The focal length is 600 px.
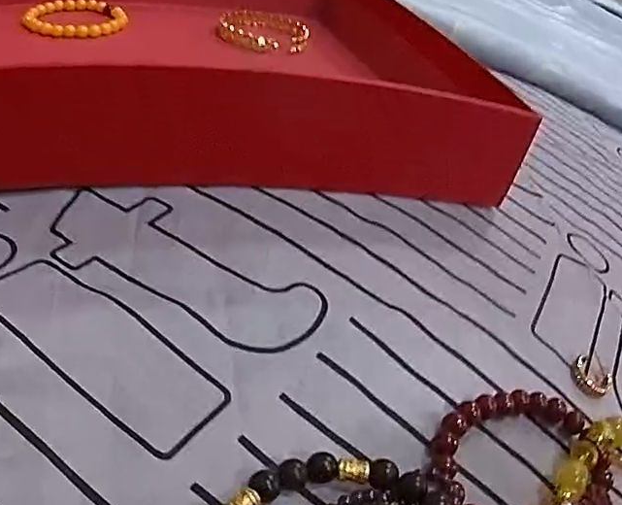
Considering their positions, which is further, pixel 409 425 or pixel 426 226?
pixel 426 226

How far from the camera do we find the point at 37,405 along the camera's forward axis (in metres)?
0.132

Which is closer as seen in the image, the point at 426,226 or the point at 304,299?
the point at 304,299

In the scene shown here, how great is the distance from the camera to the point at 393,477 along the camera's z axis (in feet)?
0.456

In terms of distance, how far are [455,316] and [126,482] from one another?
0.414 feet

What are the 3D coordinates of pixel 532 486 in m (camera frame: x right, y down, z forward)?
(0.070, 0.064, 0.162)

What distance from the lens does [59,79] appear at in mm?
173

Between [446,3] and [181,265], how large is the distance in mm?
407

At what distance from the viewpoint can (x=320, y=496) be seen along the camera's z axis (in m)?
0.138

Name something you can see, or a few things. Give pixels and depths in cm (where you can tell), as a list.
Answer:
- shallow red box (221, 136): 20.7 cm
- gold chain bracelet (263, 28)
- dark red bead bracelet (502, 462)
- orange bead bracelet (74, 18)

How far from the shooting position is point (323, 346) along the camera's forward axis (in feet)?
0.574

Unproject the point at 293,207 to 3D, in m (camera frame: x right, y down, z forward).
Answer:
(-0.006, -0.017, 0.224)

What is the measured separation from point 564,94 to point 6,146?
45.3 centimetres

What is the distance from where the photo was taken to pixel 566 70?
1.562 feet

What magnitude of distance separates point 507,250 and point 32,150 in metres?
0.191

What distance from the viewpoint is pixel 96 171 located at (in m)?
0.200

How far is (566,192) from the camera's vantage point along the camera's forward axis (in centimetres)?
32.4

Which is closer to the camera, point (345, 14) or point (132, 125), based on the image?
point (132, 125)
